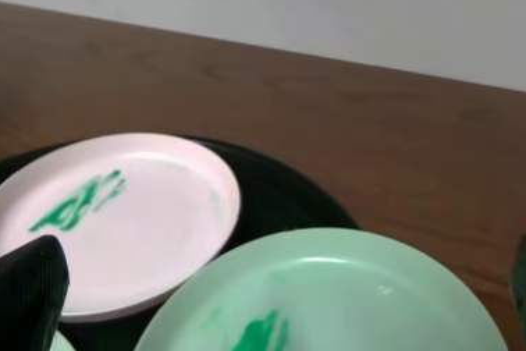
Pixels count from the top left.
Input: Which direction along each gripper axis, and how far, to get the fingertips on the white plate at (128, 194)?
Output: 12.7 centimetres to the left, 14.7 centimetres down, 23.6 centimetres forward
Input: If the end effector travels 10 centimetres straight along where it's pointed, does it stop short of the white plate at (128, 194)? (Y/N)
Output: Y
